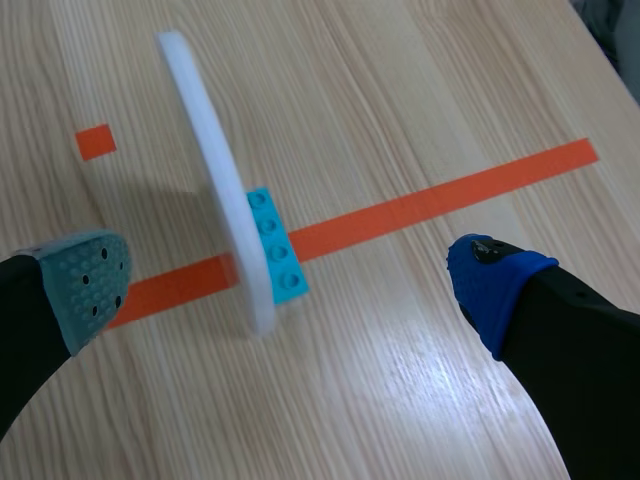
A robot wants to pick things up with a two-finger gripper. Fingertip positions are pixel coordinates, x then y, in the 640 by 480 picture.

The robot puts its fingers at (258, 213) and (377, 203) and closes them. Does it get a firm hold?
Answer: No

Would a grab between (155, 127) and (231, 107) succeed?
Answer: Yes

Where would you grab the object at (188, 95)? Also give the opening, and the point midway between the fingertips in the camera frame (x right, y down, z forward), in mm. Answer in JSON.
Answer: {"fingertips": [[177, 213], [271, 184]], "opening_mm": 30, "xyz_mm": [-31, -12, 122]}

